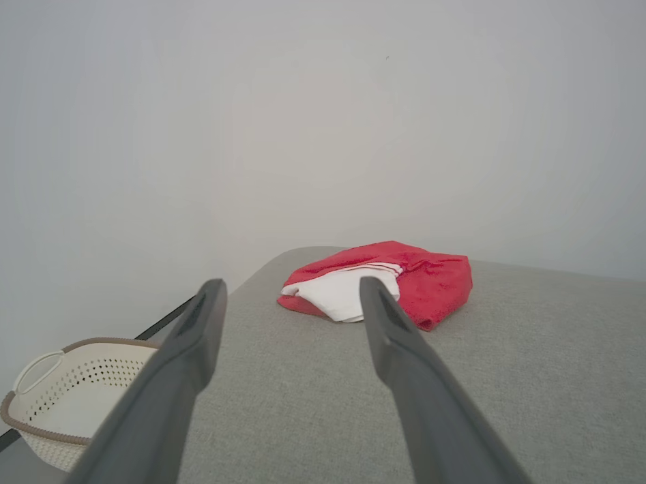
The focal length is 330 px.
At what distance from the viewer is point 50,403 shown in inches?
25.09

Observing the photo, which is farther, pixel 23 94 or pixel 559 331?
pixel 23 94

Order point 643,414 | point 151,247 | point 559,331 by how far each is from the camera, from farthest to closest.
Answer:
point 151,247
point 559,331
point 643,414

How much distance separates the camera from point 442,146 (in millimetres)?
709

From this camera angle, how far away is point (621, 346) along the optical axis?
33.7 cm

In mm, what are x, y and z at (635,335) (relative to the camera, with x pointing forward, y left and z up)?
(351, -322, -97)

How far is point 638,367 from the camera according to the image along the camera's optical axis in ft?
1.021

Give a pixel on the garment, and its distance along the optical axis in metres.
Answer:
(401, 282), 0.406 metres

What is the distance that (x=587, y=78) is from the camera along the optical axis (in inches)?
23.62

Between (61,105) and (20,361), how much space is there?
53.7 centimetres

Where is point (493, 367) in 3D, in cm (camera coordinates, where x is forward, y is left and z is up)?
(32.0, -16.1, -11.9)

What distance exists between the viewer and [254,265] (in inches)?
38.02

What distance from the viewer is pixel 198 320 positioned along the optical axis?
83 mm

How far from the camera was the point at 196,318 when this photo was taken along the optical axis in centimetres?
8.4

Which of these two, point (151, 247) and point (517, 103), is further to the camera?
point (151, 247)

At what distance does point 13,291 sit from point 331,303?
65.0cm

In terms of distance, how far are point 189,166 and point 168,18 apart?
351mm

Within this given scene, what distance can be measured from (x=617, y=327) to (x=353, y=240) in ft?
1.758
